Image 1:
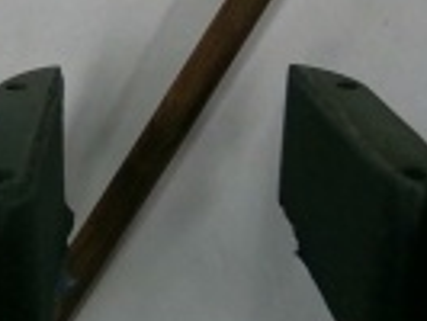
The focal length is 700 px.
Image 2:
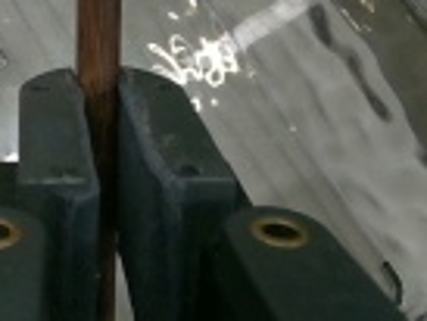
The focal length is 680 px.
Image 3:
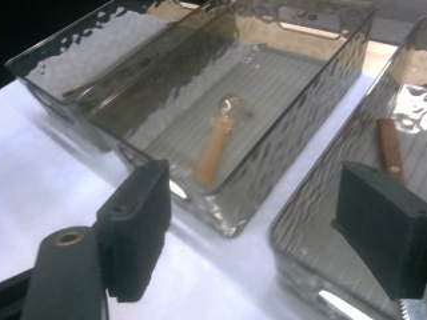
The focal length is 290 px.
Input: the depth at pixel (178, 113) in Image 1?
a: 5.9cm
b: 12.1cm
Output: b
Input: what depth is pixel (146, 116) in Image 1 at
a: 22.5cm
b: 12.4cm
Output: b
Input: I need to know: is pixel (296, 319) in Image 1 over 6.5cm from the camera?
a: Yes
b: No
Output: a
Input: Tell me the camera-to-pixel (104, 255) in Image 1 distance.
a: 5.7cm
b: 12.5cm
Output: b
